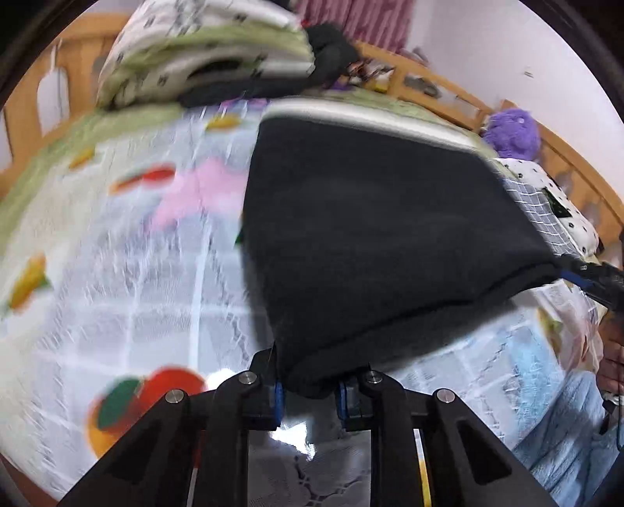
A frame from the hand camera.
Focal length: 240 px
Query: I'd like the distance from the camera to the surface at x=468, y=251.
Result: About 0.145 m
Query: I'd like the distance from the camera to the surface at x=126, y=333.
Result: About 0.106 m
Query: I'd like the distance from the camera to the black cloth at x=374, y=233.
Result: About 0.139 m
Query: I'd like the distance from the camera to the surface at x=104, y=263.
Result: About 0.129 m
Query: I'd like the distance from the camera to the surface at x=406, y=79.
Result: About 1.494 m
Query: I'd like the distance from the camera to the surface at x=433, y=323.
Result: About 0.107 m
